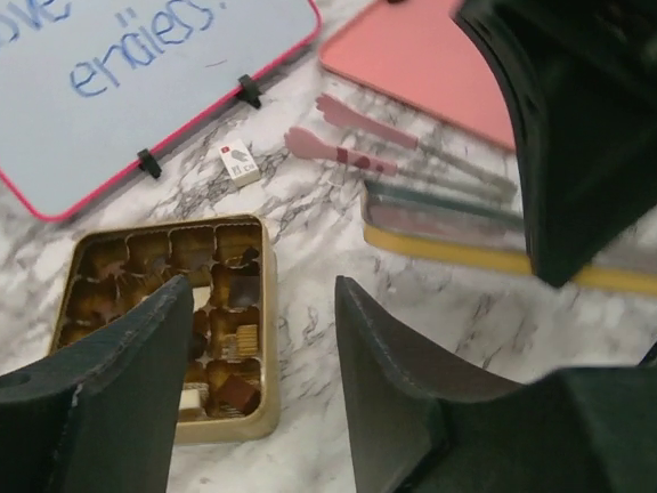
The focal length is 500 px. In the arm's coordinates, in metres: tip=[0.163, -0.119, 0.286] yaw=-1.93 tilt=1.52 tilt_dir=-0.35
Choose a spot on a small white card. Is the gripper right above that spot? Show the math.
Small white card: at (238, 163)
Spot straight below the gripper: (334, 471)
Offset right in the picture ≈ -0.081 m
Offset up in the picture ≈ 0.305 m
Picture right, in the arm's axes = (cos(yaw), sin(yaw)) = (cos(-1.93), sin(-1.93)) = (-0.352, -0.936)
Picture up, in the arm's axes = (-sin(yaw), cos(yaw)) = (0.936, -0.352)
Move = offset right · picture right + offset up · picture up = -0.081 · (-0.352, -0.936) + 0.305 · (0.936, -0.352) = (0.314, -0.032) m
Goal = tip + move = (0.163, -0.119) + (0.314, -0.032) = (0.477, -0.151) m
Length of the move = √(0.314² + (-0.032)²) = 0.316 m
Lined up (within 0.02 m)? 0.316 ≥ 0.02, so no
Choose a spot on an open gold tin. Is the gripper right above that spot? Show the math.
Open gold tin: at (269, 338)
Spot straight below the gripper: (334, 471)
Offset right in the picture ≈ -0.042 m
Offset up in the picture ≈ 0.088 m
Picture right, in the arm's axes = (cos(yaw), sin(yaw)) = (cos(-1.93), sin(-1.93)) = (-0.352, -0.936)
Picture up, in the arm's axes = (-sin(yaw), cos(yaw)) = (0.936, -0.352)
Move = offset right · picture right + offset up · picture up = -0.042 · (-0.352, -0.936) + 0.088 · (0.936, -0.352) = (0.097, 0.008) m
Goal = tip + move = (0.163, -0.119) + (0.097, 0.008) = (0.260, -0.111) m
Length of the move = √(0.097² + 0.008²) = 0.097 m
Lined up (within 0.02 m)? 0.097 ≥ 0.02, so no
